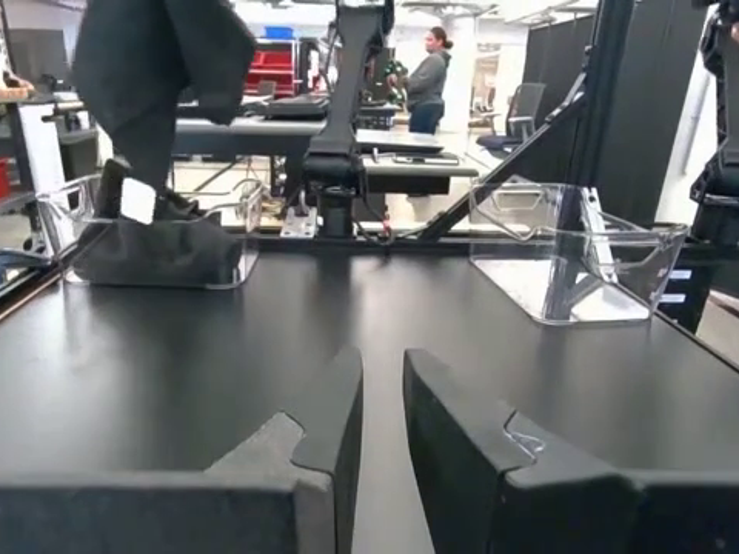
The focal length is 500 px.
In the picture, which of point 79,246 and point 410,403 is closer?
point 410,403

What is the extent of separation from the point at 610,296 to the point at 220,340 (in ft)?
1.404

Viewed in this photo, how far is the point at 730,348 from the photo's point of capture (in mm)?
555

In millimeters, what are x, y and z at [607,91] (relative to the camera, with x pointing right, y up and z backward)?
(334, 262, -725)

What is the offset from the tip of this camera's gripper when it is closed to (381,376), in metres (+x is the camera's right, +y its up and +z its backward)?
(0.007, -0.069, -0.343)

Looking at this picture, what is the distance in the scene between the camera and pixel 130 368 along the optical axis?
1.459 ft

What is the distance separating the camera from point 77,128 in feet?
11.359

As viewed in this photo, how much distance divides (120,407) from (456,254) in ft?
1.756

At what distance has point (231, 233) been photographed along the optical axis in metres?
0.604

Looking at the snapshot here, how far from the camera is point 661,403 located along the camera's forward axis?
0.433 metres

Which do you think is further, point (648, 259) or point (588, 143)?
point (588, 143)

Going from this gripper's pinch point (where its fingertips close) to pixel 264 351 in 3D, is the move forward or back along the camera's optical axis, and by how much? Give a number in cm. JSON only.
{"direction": "forward", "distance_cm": 37.6}

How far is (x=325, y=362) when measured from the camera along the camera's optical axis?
47.2 centimetres

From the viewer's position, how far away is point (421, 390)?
8.7 centimetres

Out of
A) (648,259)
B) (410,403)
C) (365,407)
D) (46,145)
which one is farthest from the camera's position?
(46,145)

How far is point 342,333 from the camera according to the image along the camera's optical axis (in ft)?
1.729

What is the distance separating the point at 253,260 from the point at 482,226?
33.0cm

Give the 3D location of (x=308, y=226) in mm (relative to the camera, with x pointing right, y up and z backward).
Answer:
(-97, 78, -784)

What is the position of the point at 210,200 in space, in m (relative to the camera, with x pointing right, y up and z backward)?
(-0.202, 0.096, -0.622)

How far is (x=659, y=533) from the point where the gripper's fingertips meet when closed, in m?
0.076

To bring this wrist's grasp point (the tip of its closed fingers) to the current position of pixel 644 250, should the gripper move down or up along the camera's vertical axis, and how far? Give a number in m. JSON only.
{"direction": "up", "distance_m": 0.050}

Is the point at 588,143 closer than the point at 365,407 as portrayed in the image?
No

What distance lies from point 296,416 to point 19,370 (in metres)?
0.479

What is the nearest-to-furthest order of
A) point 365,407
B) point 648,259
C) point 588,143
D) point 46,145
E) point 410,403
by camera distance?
point 410,403 < point 365,407 < point 648,259 < point 588,143 < point 46,145

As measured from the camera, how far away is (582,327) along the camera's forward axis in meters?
0.569

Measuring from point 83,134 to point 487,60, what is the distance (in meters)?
3.112

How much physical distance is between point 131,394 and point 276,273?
30.2 cm
